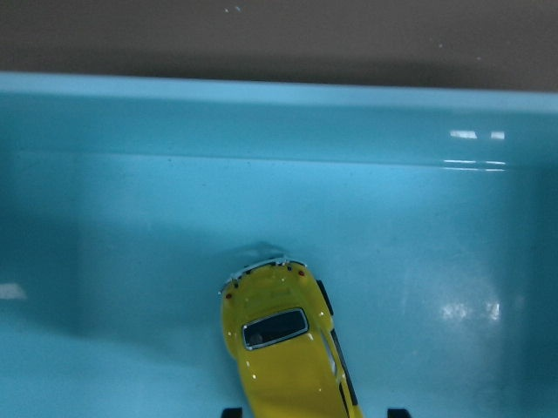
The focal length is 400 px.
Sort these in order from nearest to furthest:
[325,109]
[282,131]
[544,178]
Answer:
[325,109] → [282,131] → [544,178]

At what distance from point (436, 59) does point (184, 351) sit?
0.189 metres

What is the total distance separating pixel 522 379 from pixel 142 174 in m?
0.213

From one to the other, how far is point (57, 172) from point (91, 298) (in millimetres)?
64

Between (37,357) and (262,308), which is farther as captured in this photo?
(37,357)

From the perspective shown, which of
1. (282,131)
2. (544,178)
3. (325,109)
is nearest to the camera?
(325,109)

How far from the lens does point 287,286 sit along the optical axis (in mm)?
172

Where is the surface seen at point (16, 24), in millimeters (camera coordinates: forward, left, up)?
(197, 130, 90)

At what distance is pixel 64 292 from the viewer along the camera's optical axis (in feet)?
0.650

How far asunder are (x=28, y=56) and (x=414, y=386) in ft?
0.826

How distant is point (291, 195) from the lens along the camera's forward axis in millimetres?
195

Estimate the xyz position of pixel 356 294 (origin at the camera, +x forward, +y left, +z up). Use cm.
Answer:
(19.7, -3.8, -4.3)

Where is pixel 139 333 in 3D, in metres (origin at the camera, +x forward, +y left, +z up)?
(0.199, 0.069, -0.063)

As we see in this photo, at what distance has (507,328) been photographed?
0.197 m

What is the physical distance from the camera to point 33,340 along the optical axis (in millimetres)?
200

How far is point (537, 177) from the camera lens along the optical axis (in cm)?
19.3

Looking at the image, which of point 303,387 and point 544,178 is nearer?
point 303,387

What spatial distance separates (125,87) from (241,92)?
0.035 meters

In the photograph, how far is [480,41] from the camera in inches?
7.64

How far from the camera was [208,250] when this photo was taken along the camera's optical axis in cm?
19.6

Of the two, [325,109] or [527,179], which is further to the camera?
[527,179]

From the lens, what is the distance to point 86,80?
12.1cm

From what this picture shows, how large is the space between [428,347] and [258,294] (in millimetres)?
93
